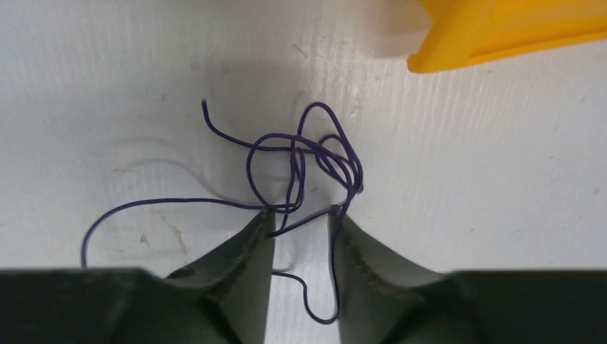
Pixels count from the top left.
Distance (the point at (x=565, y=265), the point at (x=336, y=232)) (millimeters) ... 195
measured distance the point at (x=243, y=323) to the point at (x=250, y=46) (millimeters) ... 101
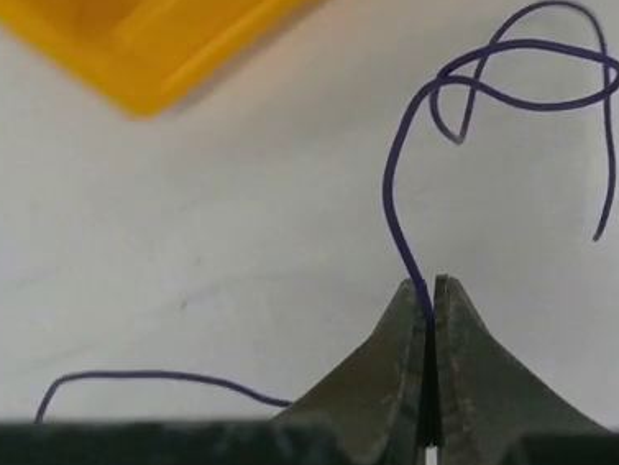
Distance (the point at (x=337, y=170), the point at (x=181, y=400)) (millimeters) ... 104
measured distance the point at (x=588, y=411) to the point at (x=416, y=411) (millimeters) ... 173
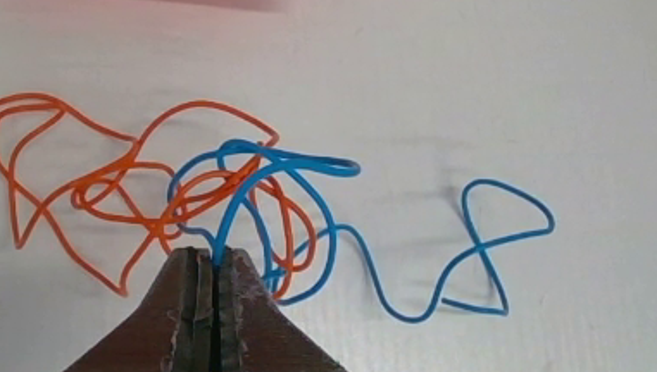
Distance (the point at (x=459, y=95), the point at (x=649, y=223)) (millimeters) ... 88
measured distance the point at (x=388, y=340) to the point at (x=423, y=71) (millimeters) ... 102
